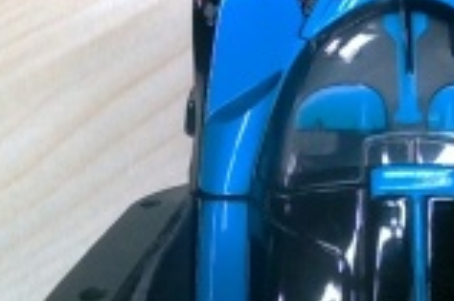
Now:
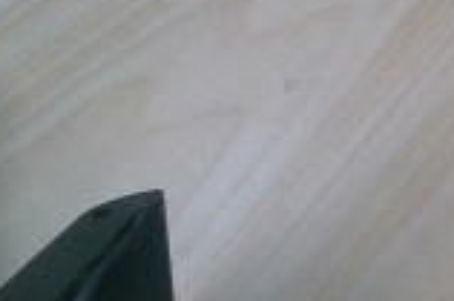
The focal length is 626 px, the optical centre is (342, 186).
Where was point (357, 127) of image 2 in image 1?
out of view
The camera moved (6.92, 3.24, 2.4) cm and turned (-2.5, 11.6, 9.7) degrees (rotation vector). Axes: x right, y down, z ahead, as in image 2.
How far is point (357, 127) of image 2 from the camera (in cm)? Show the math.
In image 1: out of view, so can't triangulate
Depth by eye ≈ 15.7 cm
